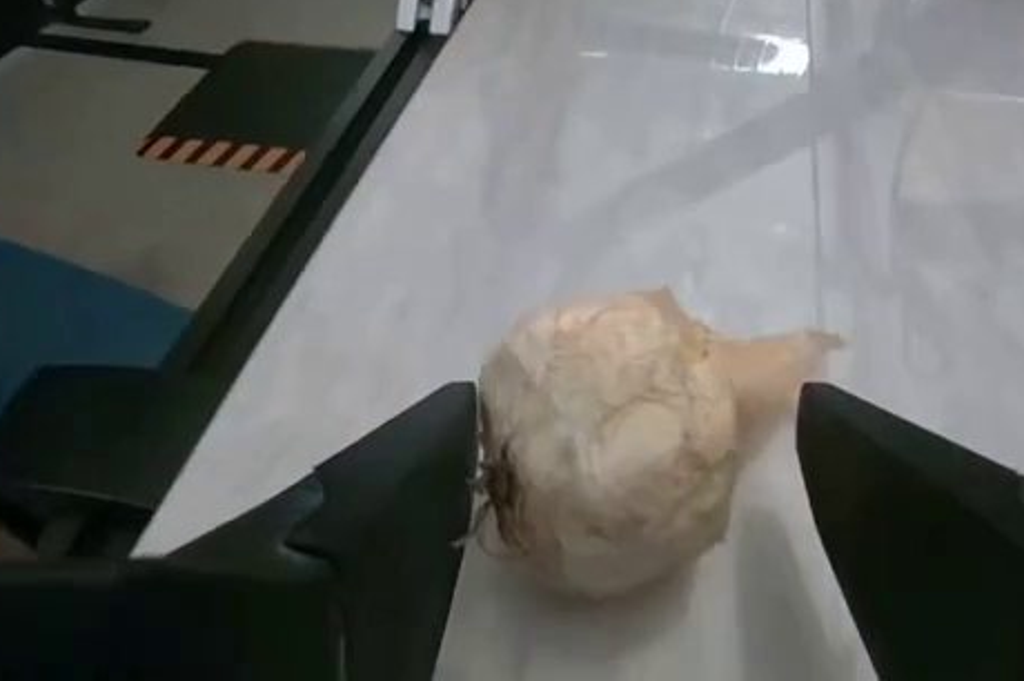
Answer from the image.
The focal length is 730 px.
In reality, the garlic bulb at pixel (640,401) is 3.5 centimeters wide.
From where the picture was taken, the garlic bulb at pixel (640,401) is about 8.7 centimeters away.
